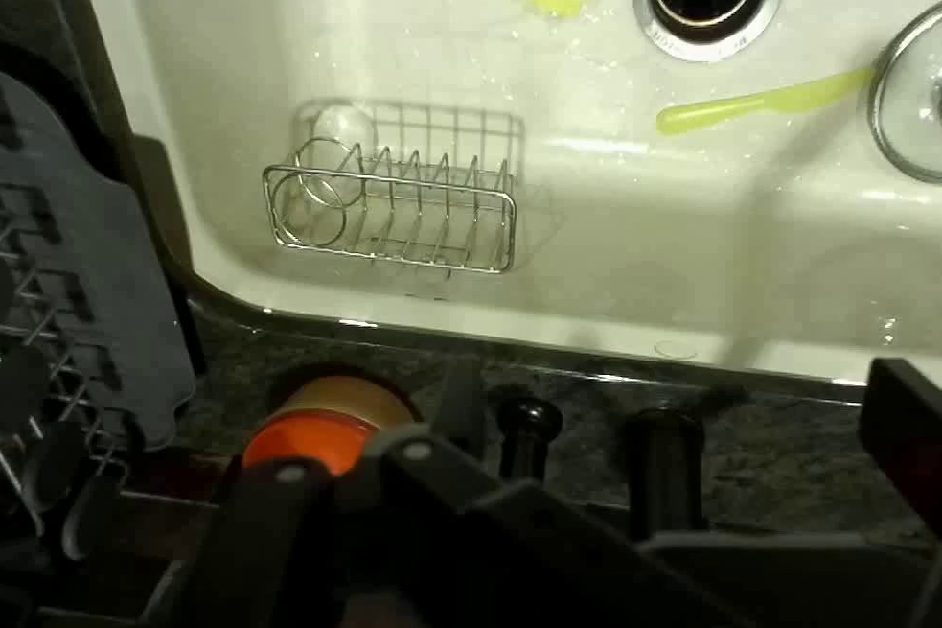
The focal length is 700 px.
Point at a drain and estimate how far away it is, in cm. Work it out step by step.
Pixel: (706, 1)
Endpoints: (636, 11), (774, 11)
Size in pixels = 774 − 636 = 138 px
True size ≈ 10.3 cm
Distance = focal length × true size / size in pixels = 700 × 10.3 / 138 = 52.2 cm
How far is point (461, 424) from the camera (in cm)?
12.7
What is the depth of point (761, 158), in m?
0.603
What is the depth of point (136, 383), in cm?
51.9
